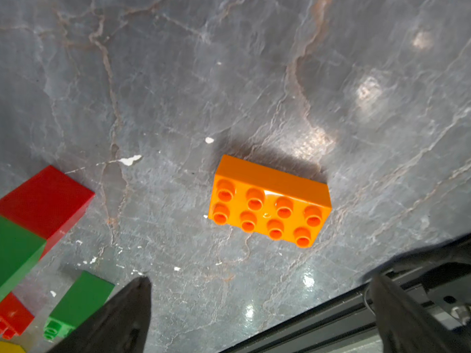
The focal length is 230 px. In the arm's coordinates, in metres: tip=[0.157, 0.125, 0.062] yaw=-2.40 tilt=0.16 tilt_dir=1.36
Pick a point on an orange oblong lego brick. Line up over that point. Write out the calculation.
Orange oblong lego brick: pixel (277, 204)
Where the gripper would land: (273, 214)
Error right in the picture ≈ 0.001 m
Error up in the picture ≈ 0.009 m
Picture right, in the arm's axes = (cos(yaw), sin(yaw)) = (cos(-2.40), sin(-2.40)) = (-0.737, -0.675)
Picture up, in the arm's axes = (-sin(yaw), cos(yaw)) = (0.675, -0.737)
Move = error right × picture right + error up × picture up = 0.001 × (-0.737, -0.675) + 0.009 × (0.675, -0.737) = (0.005, -0.007) m
Target = tip + move = (0.157, 0.125) + (0.005, -0.007) = (0.162, 0.118) m
Distance to move = √(0.005² + (-0.007)²) = 0.009 m
Lined up before the move (within 0.02 m)? 0.009 < 0.02, so yes
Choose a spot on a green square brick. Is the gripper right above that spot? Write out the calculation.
Green square brick: pixel (88, 293)
Where the gripper would land: (273, 214)
Error right in the picture ≈ -0.164 m
Error up in the picture ≈ -0.115 m
Picture right, in the arm's axes = (cos(yaw), sin(yaw)) = (cos(-2.40), sin(-2.40)) = (-0.737, -0.675)
Picture up, in the arm's axes = (-sin(yaw), cos(yaw)) = (0.675, -0.737)
Move = error right × picture right + error up × picture up = -0.164 × (-0.737, -0.675) + (-0.115) × (0.675, -0.737) = (0.043, 0.195) m
Target = tip + move = (0.157, 0.125) + (0.043, 0.195) = (0.200, 0.320) m
Distance to move = √(0.043² + 0.195²) = 0.200 m
Lined up (within 0.02 m)? 0.200 ≥ 0.02, so no
